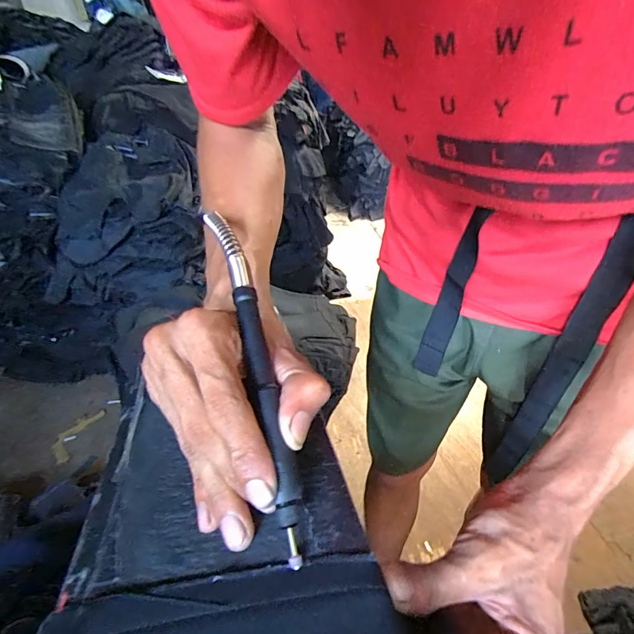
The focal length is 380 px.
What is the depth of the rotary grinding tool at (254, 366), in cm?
21.3
